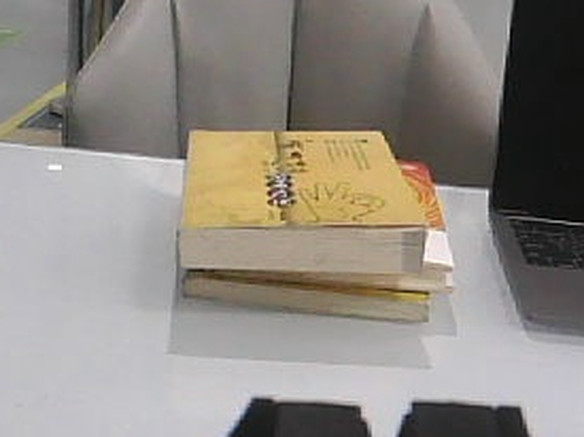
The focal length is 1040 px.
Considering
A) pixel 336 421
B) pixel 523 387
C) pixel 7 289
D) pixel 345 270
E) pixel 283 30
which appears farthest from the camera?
pixel 283 30

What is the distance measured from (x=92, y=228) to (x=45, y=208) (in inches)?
2.05

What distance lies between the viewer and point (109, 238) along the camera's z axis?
74.3 centimetres

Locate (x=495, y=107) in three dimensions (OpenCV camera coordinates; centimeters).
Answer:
(22.1, -12.1, 111.5)

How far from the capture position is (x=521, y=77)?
81.1 centimetres

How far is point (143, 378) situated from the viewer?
1.813 ft

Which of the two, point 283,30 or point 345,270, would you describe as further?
point 283,30

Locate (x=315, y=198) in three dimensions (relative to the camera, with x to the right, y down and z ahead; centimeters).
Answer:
(1.5, -1.2, 64.6)

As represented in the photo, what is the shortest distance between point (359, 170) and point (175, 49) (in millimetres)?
518

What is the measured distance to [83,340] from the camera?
588mm

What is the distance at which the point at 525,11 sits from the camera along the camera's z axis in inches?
31.57

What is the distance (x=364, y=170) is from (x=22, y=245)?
0.770 ft

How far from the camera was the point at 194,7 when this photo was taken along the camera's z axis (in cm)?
117.5

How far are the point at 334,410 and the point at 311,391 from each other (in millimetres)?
441

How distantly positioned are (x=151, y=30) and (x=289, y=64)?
16.9 cm

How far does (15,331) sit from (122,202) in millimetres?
236

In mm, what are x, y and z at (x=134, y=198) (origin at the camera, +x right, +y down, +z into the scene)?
(-121, -15, 825)

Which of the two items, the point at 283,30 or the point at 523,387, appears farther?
the point at 283,30

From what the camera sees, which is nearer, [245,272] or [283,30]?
[245,272]

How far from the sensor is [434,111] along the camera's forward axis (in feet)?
3.796

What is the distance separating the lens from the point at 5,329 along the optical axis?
0.597 m

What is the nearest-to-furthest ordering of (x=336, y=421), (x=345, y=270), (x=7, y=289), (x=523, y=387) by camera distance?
(x=336, y=421) → (x=523, y=387) → (x=345, y=270) → (x=7, y=289)

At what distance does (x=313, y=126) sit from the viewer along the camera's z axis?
1.225m
